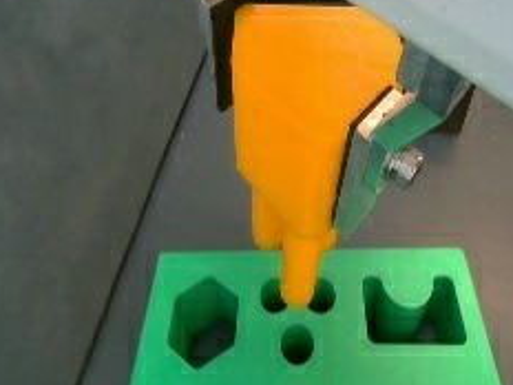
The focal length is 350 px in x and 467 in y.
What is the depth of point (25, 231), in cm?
28.3
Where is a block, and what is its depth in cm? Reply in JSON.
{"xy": [388, 375], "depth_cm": 21.3}
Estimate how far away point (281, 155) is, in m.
0.135
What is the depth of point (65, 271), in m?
0.296
